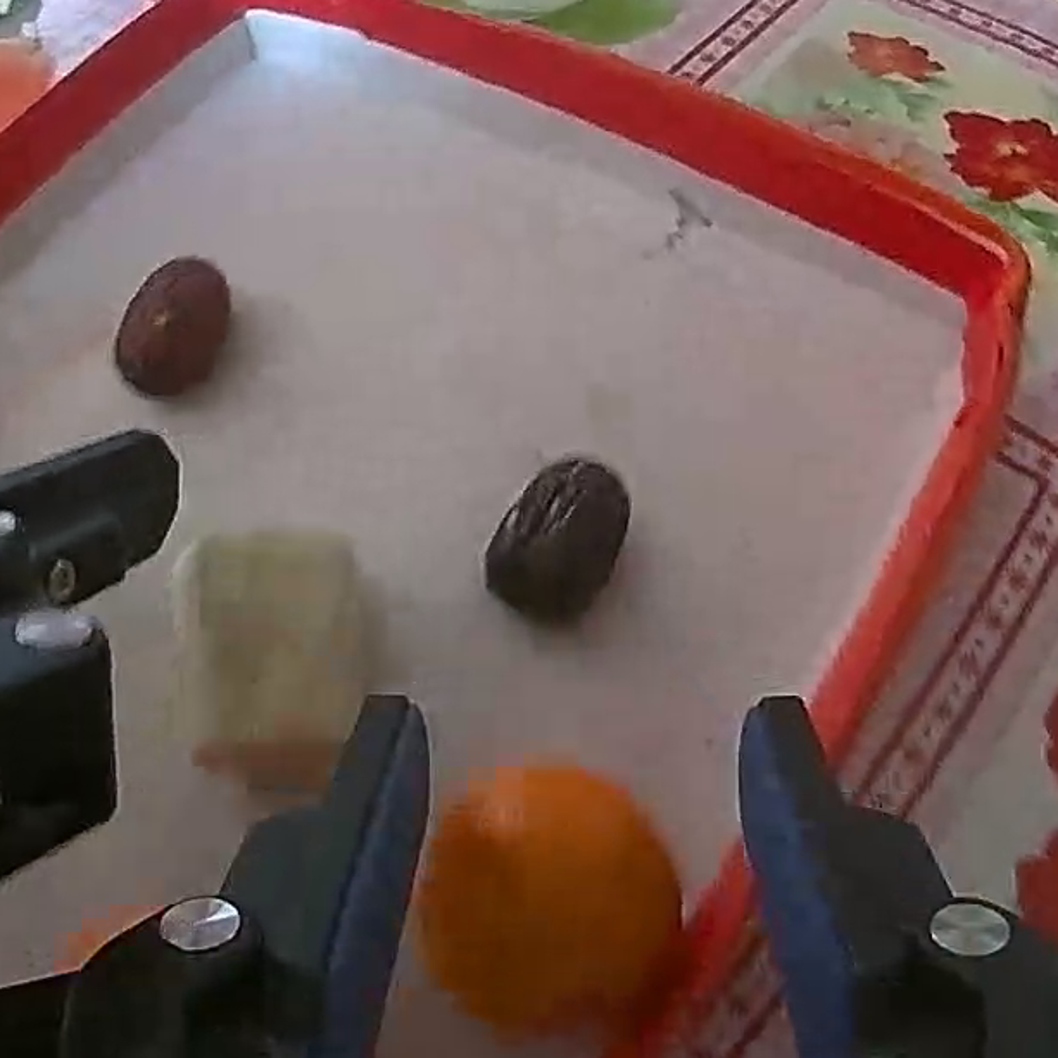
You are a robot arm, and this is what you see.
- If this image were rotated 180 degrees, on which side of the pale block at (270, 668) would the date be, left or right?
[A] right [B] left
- B
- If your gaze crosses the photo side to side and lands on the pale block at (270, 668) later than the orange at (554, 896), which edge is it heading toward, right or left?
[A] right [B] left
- B
